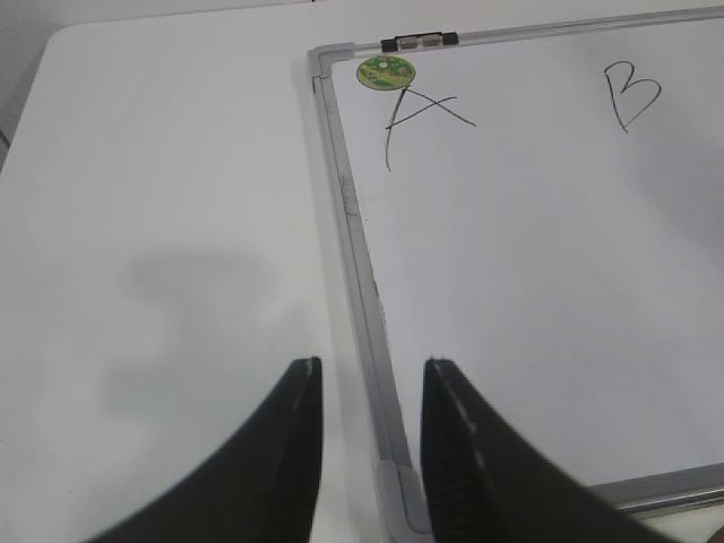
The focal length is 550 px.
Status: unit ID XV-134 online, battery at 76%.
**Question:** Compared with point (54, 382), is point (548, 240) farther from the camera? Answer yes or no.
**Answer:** Yes.

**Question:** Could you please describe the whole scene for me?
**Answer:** A whiteboard with a grey frame lies on a white surface, with a green oval sticker near one corner and dark handwritten marks along its top, including a letter B. Two dark gripper fingers reach in from the bottom of the view. The left side of the surface is empty apart from soft shadows.

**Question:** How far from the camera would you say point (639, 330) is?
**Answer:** Approximately 36.9cm.

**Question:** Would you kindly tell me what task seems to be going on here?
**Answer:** Unclear; possibly whiteboard writing or wiping

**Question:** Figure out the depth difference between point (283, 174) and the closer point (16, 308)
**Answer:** Approximately 7.9cm.

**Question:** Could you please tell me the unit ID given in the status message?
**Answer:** XV-134

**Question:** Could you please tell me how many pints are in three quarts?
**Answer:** 6 pints

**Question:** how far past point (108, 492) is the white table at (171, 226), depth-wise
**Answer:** Approximately 12.1cm.

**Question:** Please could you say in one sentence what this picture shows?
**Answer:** It shows a grey-framed whiteboard with a few handwritten marks on it, resting on a white surface in front of a dark two-fingered gripper.

